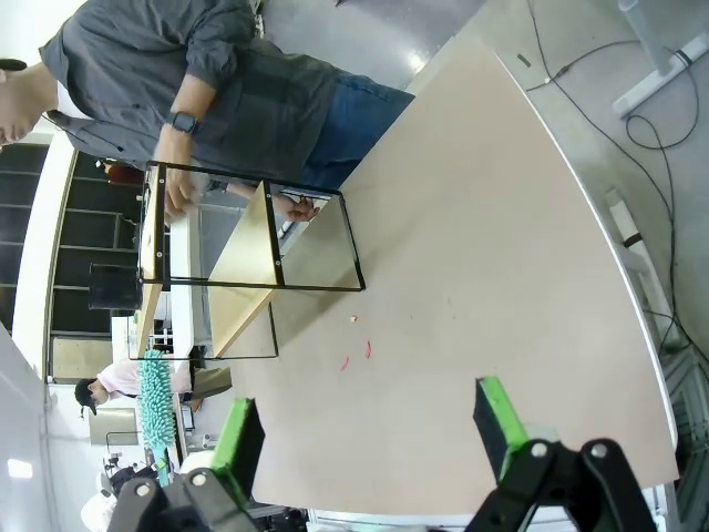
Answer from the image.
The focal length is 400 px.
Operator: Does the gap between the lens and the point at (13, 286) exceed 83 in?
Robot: yep
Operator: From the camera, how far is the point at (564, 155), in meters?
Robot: 0.379 m
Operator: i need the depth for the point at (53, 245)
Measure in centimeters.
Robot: 496.3 cm
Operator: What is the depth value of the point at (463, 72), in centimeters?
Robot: 49.6 cm
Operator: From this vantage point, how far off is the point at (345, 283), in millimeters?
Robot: 718 mm
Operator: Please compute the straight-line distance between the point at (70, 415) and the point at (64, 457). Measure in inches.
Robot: 25.3 in
